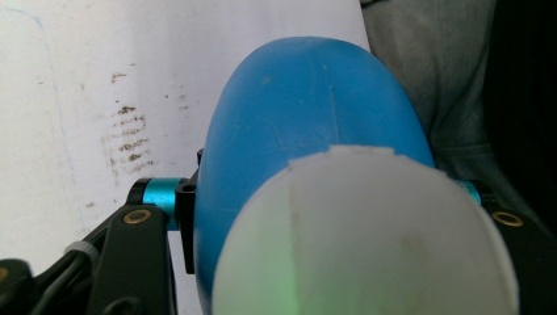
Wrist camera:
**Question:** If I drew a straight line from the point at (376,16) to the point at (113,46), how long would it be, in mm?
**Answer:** 305mm

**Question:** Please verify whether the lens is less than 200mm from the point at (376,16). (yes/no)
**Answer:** no

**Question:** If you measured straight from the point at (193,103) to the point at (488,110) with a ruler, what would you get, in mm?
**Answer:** 326mm

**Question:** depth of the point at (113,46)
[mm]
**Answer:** 266mm

